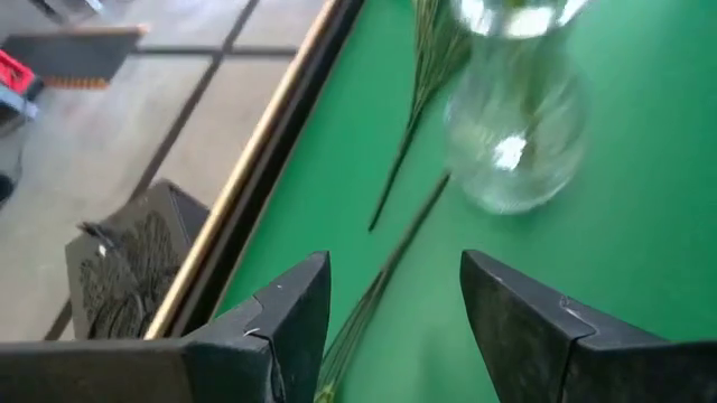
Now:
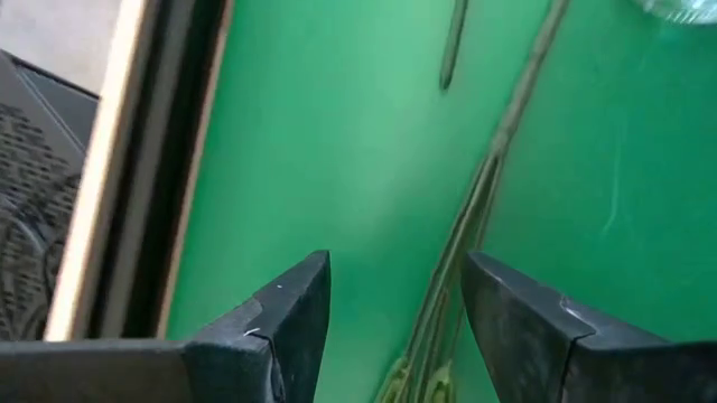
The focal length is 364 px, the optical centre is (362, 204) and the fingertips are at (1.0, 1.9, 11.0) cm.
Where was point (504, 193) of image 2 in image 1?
[392, 289]
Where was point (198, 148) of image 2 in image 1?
[244, 248]
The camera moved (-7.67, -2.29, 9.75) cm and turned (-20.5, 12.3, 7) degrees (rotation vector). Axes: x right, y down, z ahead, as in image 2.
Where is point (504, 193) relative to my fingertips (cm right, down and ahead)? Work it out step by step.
Match in image 1: (392, 289)
Lens distortion: small
Corrected for the turn = (392, 289) rotated by (20.5, -12.3, -7) degrees = (315, 157)
Disparity in x = 315 − 504 = -189 px
Pixels from centre = 315 − 362 = -47 px
Depth = (focal length × move right − pixels from centre × move ahead) ÷ disparity = (364 × (-7.67) − (-47) × 9.75) ÷ (-189) = (-2791.88 − (-458.25)) ÷ (-189) = -2333.63 ÷ (-189) = 12.3 cm
Right of the camera = (x − centre x) × depth ÷ focal length = (504 − 362) × 12.3 ÷ 364 = 4.8 cm
Down from the camera = (y − centre y) × depth ÷ focal length = (193 − 204) × 12.3 ÷ 364 = -0.4 cm
From the fingertips = (right, down, depth) − fingertips = (4.8, -0.4, 12.3) − (1.0, 1.9, 11.0) = (3.8, -2.3, 1.3) cm
Between the fingers? no
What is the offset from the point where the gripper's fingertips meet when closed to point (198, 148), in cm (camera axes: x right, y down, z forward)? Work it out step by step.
Match in image 1: (244, 248)
Lens distortion: small
Corrected for the turn = (244, 248) rotated by (20.5, -12.3, -7) degrees = (145, 135)
Disparity in x = 145 − 198 = -53 px
Pixels from centre = 145 − 362 = -217 px
Depth = (focal length × move right − pixels from centre × move ahead) ÷ disparity = (364 × (-7.67) − (-217) × 9.75) ÷ (-53) = (-2791.88 − (-2115.75)) ÷ (-53) = -676.13 ÷ (-53) = 12.8 cm
Right of the camera = (x − centre x) × depth ÷ focal length = (198 − 362) × 12.8 ÷ 364 = -5.8 cm
Down from the camera = (y − centre y) × depth ÷ focal length = (148 − 204) × 12.8 ÷ 364 = -2.0 cm
From the fingertips = (right, down, depth) − fingertips = (-5.8, -2.0, 12.8) − (1.0, 1.9, 11.0) = (-6.8, -3.9, 1.8) cm
Between the fingers? no
